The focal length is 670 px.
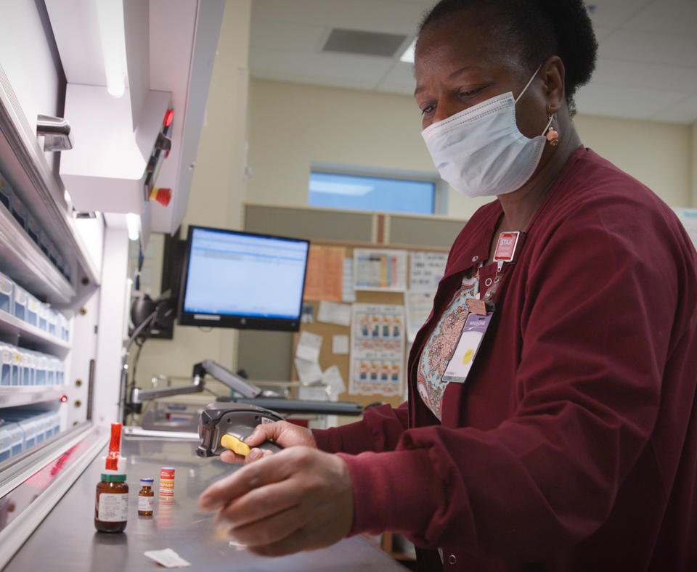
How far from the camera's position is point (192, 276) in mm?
2484

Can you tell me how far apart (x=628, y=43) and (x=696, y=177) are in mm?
1962

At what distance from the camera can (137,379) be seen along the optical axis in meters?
3.24

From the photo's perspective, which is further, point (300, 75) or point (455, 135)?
point (300, 75)

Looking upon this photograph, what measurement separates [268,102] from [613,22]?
266 cm

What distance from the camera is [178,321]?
2.47 m

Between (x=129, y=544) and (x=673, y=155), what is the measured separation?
6330 millimetres

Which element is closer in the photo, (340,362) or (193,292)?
(193,292)

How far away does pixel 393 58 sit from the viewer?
5.02 meters

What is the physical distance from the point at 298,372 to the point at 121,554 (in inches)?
113

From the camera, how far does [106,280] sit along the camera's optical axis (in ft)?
6.63

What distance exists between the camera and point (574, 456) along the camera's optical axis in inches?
22.1

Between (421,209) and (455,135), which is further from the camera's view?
(421,209)

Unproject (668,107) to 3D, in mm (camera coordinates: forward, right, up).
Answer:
(5738, 2722, 1517)

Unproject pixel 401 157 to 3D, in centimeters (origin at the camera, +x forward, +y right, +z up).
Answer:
(576, 46, 109)

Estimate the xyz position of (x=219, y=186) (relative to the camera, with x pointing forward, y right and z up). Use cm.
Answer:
(343, -66, 50)

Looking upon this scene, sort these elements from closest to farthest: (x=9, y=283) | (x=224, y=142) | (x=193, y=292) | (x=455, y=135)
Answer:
(x=455, y=135), (x=9, y=283), (x=193, y=292), (x=224, y=142)

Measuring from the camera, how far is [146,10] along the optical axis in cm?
94

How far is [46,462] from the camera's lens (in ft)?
4.00

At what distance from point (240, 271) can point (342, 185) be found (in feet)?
11.4

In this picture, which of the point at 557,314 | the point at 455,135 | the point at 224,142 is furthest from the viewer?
the point at 224,142

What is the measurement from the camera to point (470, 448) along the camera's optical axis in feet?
1.79

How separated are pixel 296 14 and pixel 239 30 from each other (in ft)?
3.45
